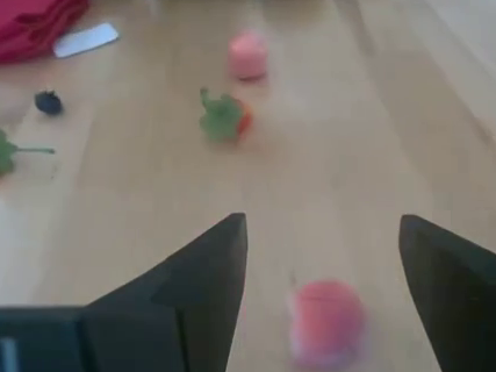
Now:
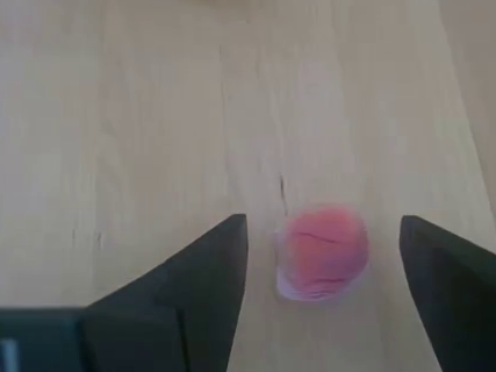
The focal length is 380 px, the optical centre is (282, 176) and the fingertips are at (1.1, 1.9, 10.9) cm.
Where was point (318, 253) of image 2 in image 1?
[321, 313]
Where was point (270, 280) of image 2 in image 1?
[284, 345]
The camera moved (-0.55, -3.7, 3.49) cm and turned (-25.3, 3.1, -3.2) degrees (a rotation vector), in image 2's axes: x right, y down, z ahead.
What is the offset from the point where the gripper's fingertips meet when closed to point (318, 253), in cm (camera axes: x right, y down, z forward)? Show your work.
In image 1: (321, 313)
Lens distortion: small
Corrected for the turn = (321, 313) rotated by (25.3, -3.1, 3.2) degrees = (296, 141)
Parallax in y = 141 − 253 = -112 px
Pixels from centre = 141 − 176 = -35 px
Depth = (focal length × move down − pixels from centre × move ahead) / parallax = (380 × (-3.7) − (-35) × 3.49) / (-112) = (-1406 − (-122.15)) / (-112) = -1283.85 / (-112) = 11.5 cm
Right of the camera = (x − centre x) × depth / focal length = (318 − 282) × 11.5 / 380 = 1.1 cm
Down from the camera = (y − centre y) × depth / focal length = (253 − 176) × 11.5 / 380 = 2.3 cm
From the fingertips = (right, down, depth) − fingertips = (1.1, 2.3, 11.5) − (1.1, 1.9, 10.9) = (0.0, 0.4, 0.6) cm
Between the fingers? yes
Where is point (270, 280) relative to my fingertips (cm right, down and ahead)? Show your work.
In image 1: (284, 345)
Lens distortion: small
Corrected for the turn = (284, 345) rotated by (25.3, -3.1, 3.2) degrees = (260, 167)
Parallax in y = 167 − 280 = -113 px
Pixels from centre = 167 − 176 = -9 px
Depth = (focal length × move down − pixels from centre × move ahead) / parallax = (380 × (-3.7) − (-9) × 3.49) / (-113) = (-1406 − (-31.41)) / (-113) = -1374.59 / (-113) = 12.2 cm
Right of the camera = (x − centre x) × depth / focal length = (270 − 282) × 12.2 / 380 = -0.4 cm
Down from the camera = (y − centre y) × depth / focal length = (280 − 176) × 12.2 / 380 = 3.3 cm
From the fingertips = (right, down, depth) − fingertips = (-0.4, 3.3, 12.2) − (1.1, 1.9, 10.9) = (-1.5, 1.4, 1.3) cm
Between the fingers? no
